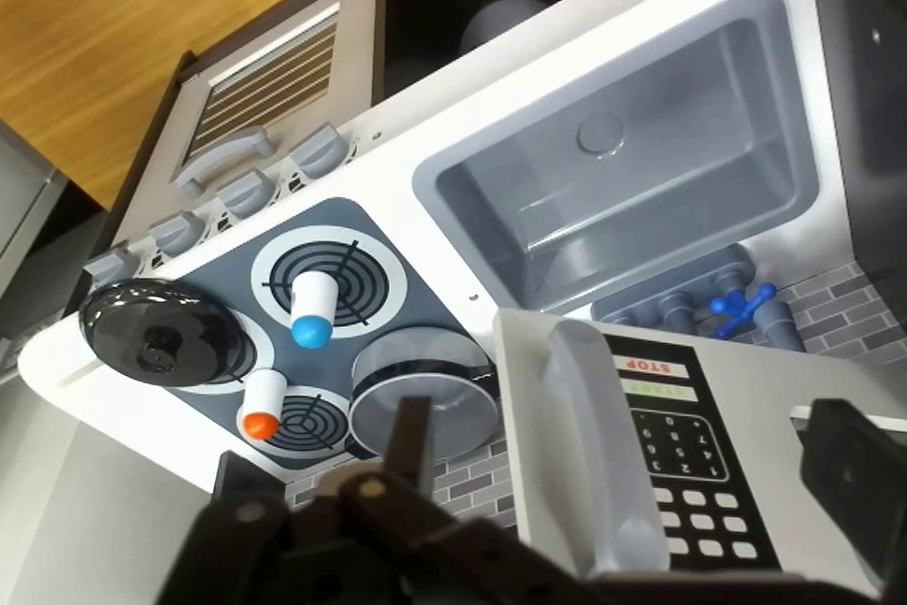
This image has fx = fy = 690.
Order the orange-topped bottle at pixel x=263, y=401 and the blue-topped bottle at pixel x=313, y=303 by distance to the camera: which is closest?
The blue-topped bottle

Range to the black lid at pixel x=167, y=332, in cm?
53.9 centimetres

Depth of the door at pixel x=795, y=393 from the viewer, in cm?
30.2 centimetres

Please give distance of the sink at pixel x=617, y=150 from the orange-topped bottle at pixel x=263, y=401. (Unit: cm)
35.9 centimetres

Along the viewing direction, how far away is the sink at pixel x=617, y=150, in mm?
546 millimetres

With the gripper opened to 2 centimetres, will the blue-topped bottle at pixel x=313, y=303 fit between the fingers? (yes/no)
No

